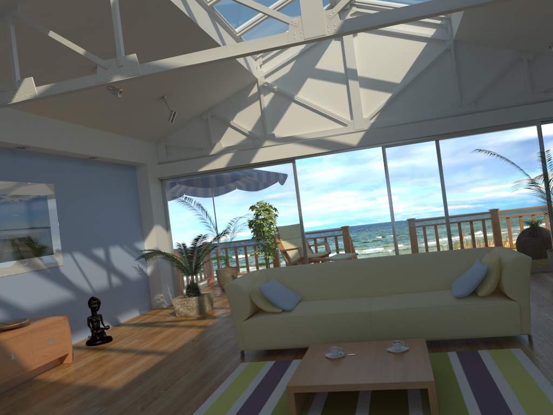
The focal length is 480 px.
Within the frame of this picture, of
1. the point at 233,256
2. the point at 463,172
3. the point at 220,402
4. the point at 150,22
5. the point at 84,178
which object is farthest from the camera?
the point at 233,256

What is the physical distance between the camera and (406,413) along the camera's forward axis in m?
2.60

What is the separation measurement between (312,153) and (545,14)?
325 cm

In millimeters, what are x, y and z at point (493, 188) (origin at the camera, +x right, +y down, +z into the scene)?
(2924, -251, 6458)

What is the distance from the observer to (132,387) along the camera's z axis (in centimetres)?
366

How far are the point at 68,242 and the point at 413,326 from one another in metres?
4.03

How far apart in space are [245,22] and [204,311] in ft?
12.5

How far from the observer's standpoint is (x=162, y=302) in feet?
23.8

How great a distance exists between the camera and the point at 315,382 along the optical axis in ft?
8.78

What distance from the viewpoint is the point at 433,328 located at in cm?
365

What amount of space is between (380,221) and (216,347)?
943cm

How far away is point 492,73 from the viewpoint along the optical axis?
6467 mm

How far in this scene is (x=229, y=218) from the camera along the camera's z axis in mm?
7412

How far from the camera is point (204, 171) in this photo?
742cm

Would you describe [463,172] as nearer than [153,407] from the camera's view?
No

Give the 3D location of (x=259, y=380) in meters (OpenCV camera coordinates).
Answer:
(-0.12, 1.24, 3.43)

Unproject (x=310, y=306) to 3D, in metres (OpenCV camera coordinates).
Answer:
(0.29, 0.85, 4.09)

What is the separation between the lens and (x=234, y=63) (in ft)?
20.7

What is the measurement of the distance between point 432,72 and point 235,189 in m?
3.30

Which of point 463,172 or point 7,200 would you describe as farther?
point 463,172

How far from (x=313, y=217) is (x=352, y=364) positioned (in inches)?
419

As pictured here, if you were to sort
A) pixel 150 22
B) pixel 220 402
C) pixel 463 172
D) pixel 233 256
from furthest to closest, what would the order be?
pixel 233 256 → pixel 463 172 → pixel 150 22 → pixel 220 402

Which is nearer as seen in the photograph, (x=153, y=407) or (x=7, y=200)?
(x=153, y=407)
